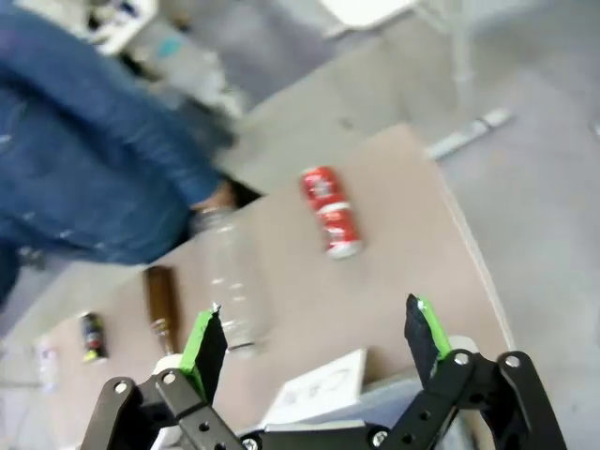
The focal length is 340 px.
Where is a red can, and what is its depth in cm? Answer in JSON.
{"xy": [330, 211], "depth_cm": 46.0}
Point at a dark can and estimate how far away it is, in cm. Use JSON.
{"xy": [90, 336], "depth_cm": 64.6}
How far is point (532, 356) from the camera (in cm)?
96.9
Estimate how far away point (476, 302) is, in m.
0.386
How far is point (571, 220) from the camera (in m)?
1.008
